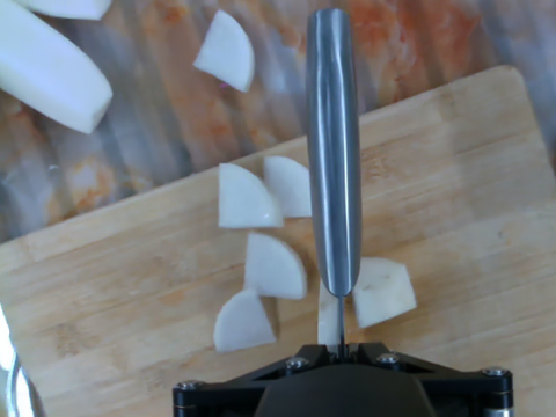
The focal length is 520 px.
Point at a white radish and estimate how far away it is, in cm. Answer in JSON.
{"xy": [27, 58], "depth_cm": 29.6}
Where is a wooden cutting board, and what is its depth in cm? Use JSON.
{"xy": [115, 283], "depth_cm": 31.4}
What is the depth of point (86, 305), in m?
0.317
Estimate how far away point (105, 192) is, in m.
0.327
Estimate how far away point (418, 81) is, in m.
0.309
